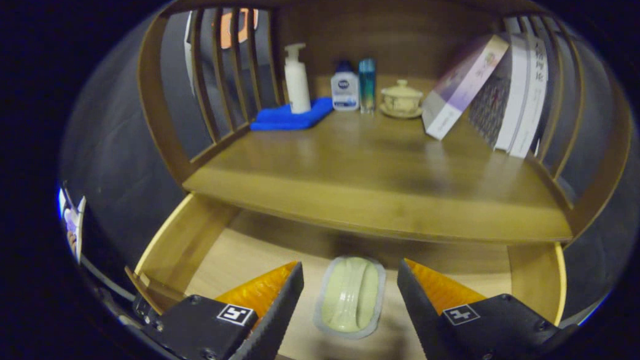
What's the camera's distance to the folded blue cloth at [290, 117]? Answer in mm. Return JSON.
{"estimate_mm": 353}
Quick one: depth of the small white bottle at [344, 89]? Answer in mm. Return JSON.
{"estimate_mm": 373}
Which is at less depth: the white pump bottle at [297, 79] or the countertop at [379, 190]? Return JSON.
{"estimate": "countertop"}
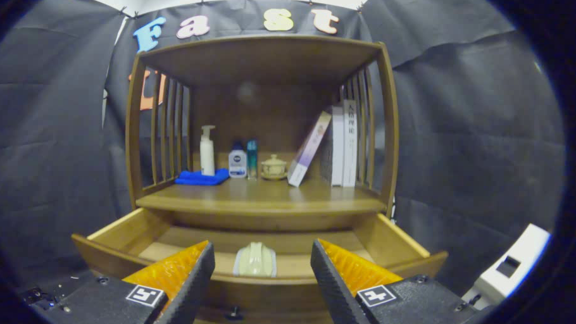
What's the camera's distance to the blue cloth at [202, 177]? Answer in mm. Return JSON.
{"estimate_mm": 551}
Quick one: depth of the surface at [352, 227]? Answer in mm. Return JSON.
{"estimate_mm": 488}
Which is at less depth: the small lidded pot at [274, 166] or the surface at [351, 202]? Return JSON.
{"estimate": "surface at [351, 202]"}
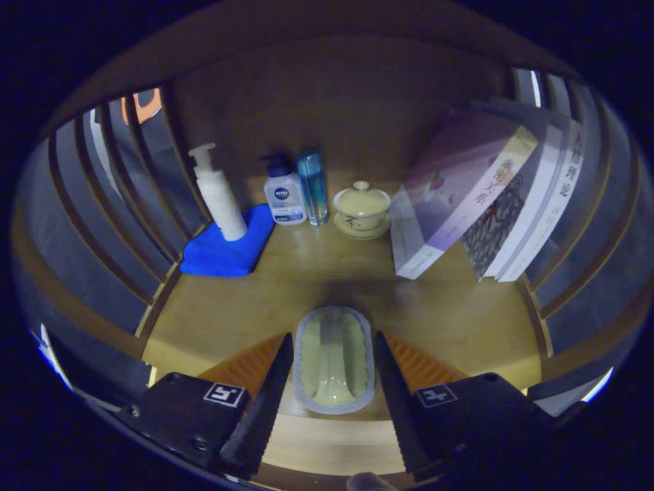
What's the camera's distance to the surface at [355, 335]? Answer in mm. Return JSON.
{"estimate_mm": 170}
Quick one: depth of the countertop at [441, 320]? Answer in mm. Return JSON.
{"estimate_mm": 206}
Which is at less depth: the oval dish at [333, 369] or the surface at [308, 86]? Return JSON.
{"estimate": "oval dish at [333, 369]"}
